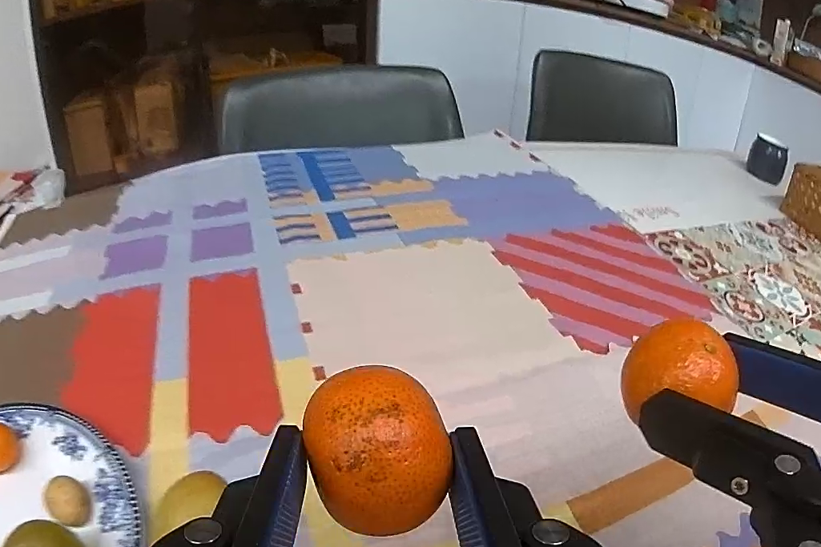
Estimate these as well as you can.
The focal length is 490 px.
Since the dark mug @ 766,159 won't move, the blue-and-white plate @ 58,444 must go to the right in the image to meet it.
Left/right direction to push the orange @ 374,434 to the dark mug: right.
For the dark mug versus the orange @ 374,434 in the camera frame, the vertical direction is up.
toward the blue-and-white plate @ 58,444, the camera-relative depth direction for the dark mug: closer
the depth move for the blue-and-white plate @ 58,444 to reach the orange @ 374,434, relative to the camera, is closer
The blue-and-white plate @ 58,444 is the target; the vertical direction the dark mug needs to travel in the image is down.
